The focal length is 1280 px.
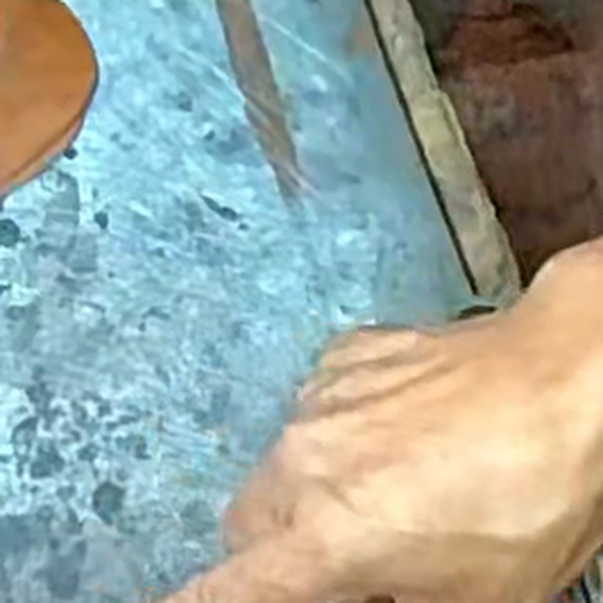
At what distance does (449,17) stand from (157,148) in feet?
3.999

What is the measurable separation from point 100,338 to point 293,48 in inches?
5.06

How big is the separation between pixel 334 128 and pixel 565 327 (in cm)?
14.6

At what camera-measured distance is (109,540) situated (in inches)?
15.78

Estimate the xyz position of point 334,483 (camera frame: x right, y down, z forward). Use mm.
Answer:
(8, 46, 338)

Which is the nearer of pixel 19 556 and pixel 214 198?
pixel 19 556

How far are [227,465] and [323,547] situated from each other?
3.41 inches

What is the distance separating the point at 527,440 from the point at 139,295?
5.97 inches

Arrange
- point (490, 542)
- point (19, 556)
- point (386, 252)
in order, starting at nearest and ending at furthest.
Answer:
1. point (490, 542)
2. point (19, 556)
3. point (386, 252)

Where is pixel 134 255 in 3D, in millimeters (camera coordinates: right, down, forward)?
(-56, -16, 433)

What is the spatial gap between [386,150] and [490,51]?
1.165m

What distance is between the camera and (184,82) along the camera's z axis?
455 millimetres

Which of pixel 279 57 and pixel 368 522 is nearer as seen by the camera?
pixel 368 522

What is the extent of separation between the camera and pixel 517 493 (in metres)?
0.329

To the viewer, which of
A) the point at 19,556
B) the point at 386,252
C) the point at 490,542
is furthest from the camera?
the point at 386,252

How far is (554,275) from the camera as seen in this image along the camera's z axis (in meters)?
0.349

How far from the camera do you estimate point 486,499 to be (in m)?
0.329

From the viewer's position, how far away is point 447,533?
1.082 feet

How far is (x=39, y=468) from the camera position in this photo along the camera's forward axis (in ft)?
1.331

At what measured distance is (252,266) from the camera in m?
0.436

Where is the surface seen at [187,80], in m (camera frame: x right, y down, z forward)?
(-0.041, -0.079, 0.455)

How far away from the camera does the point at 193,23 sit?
0.462m

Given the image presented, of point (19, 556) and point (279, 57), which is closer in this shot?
point (19, 556)
